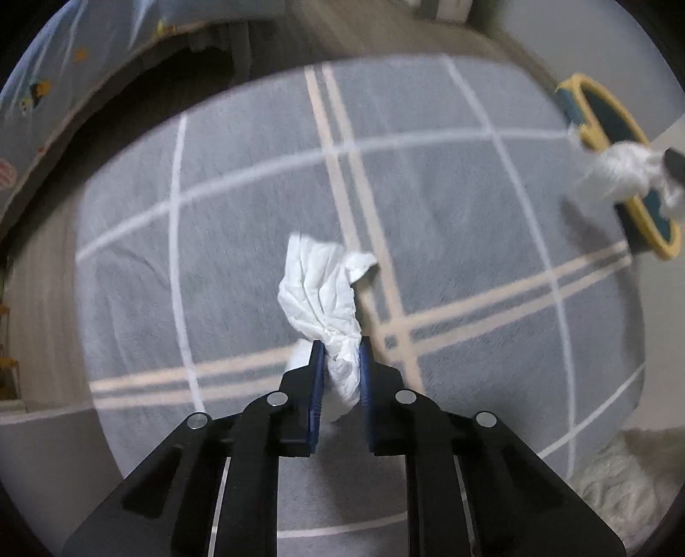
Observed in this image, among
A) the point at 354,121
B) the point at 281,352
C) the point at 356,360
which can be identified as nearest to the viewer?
the point at 356,360

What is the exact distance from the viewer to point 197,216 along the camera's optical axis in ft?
0.509

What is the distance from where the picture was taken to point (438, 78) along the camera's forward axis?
0.562 feet

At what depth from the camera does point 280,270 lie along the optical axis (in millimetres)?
149

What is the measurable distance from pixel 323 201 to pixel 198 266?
0.293 feet

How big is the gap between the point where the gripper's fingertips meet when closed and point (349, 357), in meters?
0.009

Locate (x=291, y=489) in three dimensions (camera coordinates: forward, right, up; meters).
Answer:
(0.124, -0.032, -0.128)

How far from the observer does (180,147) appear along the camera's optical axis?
16.5 centimetres

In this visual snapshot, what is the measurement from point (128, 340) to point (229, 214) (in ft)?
0.393

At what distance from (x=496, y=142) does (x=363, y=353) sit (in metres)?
0.187

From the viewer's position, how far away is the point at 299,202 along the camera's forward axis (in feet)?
0.511

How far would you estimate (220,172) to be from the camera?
0.525 feet

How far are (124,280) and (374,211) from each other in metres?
0.188

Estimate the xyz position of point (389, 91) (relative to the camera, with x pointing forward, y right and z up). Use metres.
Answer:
(0.169, 0.038, 0.155)

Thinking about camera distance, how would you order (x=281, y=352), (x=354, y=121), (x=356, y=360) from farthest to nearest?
(x=354, y=121) → (x=281, y=352) → (x=356, y=360)

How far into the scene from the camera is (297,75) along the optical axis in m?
0.173

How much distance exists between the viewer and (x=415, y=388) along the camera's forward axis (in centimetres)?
13.6

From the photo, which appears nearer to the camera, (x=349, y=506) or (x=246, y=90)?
(x=349, y=506)

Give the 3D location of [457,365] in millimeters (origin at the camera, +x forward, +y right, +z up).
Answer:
(138, 67, -48)

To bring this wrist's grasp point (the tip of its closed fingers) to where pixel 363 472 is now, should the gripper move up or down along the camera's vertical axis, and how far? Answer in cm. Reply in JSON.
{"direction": "down", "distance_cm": 7.7}

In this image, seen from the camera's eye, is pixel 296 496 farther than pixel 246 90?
No

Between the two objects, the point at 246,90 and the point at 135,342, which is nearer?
the point at 135,342

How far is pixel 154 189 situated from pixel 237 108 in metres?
0.094

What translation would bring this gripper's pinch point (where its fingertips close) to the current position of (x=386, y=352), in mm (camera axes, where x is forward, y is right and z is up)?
(10, 24, -4)

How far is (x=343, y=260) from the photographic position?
0.144 metres

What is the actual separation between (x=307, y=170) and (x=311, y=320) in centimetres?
9.6

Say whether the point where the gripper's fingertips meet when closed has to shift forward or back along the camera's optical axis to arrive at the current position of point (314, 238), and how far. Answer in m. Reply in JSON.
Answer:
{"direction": "forward", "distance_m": 0.021}
